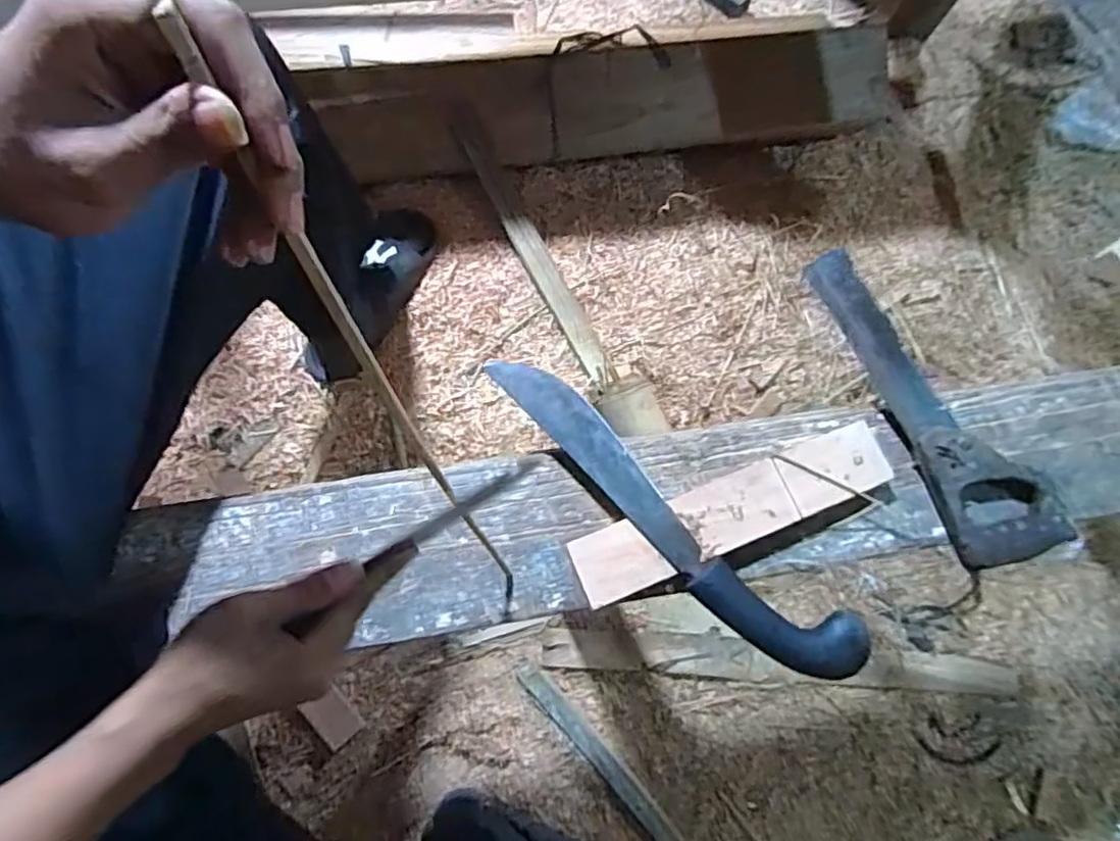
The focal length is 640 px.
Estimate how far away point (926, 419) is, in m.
0.527
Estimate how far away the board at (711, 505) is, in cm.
51.7
